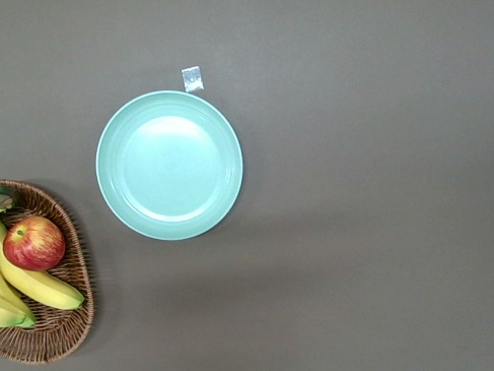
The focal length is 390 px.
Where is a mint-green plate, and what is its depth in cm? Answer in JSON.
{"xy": [168, 158], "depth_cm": 54.3}
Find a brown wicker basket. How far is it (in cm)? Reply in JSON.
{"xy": [58, 332], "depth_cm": 59.6}
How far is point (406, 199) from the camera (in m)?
0.54
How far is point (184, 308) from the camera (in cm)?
59.4
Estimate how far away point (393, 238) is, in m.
0.55
